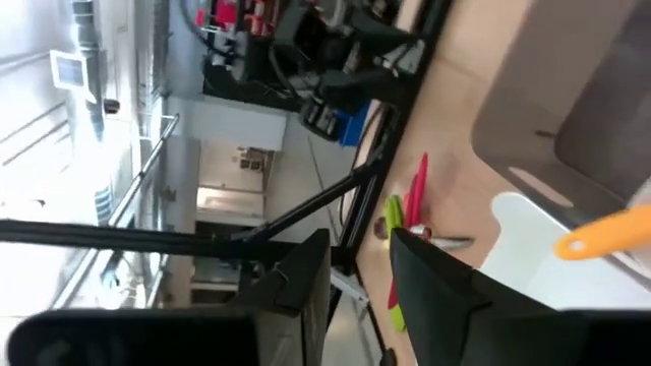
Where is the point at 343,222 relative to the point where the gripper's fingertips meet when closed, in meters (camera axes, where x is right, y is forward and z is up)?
(0.027, 0.647, -0.067)

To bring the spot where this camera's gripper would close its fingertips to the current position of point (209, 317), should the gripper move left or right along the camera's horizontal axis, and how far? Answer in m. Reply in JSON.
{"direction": "left", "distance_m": 0.023}

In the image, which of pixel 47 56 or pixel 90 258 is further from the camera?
pixel 90 258

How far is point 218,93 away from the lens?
14.229ft

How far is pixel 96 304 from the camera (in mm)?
4146

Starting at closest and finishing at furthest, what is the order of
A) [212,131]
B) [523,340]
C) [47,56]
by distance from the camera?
[523,340]
[47,56]
[212,131]

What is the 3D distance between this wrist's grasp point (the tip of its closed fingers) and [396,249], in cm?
1.6

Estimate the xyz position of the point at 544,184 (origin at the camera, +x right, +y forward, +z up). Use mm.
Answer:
(165, 247, 0)

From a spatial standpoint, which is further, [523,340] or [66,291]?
[66,291]

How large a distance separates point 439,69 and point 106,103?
4.39m

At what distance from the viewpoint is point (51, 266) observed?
3223 mm

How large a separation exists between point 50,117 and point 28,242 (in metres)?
3.46

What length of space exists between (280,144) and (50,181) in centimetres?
273.8

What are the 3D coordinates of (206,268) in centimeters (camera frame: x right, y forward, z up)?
(-180.1, 492.4, -126.5)

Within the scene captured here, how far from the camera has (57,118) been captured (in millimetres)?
3250

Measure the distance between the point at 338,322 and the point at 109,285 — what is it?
4.68 meters

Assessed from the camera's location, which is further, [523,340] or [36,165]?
[36,165]

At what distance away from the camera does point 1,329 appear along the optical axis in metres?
2.79

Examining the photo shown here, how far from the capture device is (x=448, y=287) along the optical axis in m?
0.07

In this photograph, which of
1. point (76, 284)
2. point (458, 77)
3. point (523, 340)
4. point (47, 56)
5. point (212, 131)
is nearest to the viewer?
point (523, 340)

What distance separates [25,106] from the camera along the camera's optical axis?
286.7 cm

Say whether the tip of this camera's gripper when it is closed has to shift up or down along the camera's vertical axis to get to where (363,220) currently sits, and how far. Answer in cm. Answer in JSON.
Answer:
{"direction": "down", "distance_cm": 5.2}

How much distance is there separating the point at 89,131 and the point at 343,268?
3917mm

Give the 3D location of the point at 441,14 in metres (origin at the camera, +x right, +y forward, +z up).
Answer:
(0.170, 0.483, 0.252)

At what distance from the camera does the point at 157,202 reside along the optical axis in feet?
15.91

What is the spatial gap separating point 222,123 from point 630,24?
4842 mm

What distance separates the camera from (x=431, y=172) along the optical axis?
0.48m
